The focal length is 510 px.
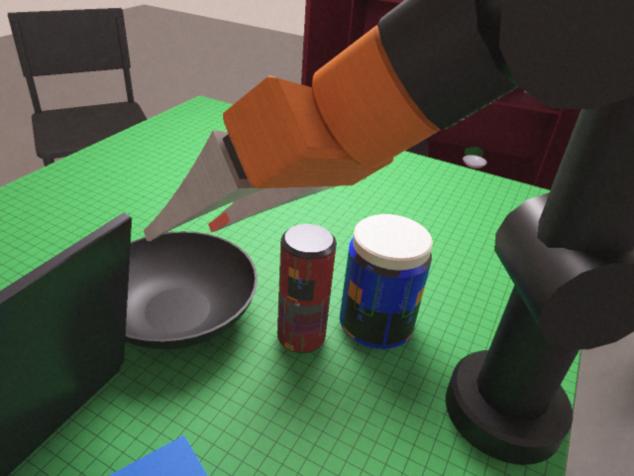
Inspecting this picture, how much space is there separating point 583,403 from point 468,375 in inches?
56.46

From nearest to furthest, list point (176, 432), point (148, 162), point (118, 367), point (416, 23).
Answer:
point (416, 23), point (176, 432), point (118, 367), point (148, 162)

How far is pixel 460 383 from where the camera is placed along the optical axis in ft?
1.57

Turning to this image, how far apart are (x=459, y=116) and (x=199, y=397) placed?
367mm

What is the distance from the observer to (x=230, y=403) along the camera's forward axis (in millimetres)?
481

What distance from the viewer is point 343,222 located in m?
0.75

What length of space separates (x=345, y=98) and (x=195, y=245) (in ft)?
1.37

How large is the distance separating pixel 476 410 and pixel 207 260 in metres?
0.34

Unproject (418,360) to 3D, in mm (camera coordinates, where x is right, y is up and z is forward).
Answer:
(107, -129, 543)

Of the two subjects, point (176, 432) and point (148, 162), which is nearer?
point (176, 432)

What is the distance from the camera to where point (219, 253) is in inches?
24.17

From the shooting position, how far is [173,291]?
59.4cm

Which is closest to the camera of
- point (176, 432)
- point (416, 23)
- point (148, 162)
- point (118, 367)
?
point (416, 23)

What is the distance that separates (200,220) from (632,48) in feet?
1.98

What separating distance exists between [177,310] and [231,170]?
0.36 meters

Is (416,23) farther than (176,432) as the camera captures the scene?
No

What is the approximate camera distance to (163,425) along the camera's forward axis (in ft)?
1.49

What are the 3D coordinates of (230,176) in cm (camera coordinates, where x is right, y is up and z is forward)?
(-4.3, 3.1, 25.1)

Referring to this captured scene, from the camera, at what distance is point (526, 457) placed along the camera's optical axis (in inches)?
17.48

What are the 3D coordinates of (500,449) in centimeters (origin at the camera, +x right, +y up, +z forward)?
(15.7, -18.2, 44.4)

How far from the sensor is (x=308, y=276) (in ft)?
1.55

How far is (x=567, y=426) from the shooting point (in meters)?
0.45
